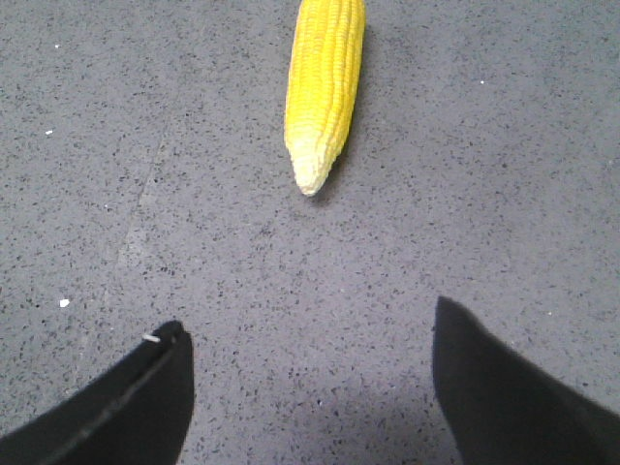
fingertip-to-corn at pixel 325,58 distance ... 24.2 cm.
